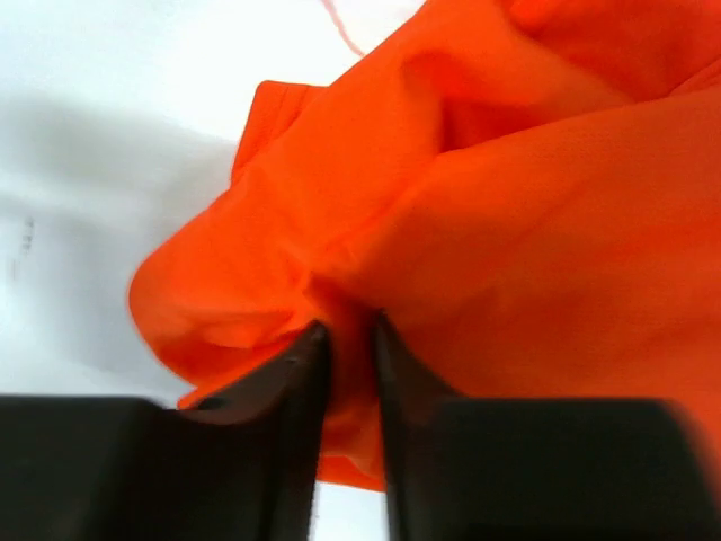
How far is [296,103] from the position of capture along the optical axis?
0.587ft

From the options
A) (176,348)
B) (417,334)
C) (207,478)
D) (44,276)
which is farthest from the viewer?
(44,276)

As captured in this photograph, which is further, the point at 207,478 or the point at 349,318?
the point at 349,318

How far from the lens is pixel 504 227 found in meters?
0.13

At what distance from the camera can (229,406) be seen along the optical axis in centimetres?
7.4

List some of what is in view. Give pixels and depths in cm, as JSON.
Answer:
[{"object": "orange t-shirt", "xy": [474, 203], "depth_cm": 12.8}]

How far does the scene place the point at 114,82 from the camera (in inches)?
7.86

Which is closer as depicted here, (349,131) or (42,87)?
(349,131)

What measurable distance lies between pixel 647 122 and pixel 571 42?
0.142 feet

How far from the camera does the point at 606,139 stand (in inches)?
4.84

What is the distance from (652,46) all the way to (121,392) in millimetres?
306

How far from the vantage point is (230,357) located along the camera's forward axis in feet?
0.58

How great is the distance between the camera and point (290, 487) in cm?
7.0

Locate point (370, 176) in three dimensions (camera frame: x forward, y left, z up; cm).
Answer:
(13.5, 0.0, 2.8)

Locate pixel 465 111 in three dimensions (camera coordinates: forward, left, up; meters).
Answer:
(0.139, -0.030, 0.049)

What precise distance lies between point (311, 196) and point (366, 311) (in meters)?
0.04

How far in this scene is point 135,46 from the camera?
0.19 metres
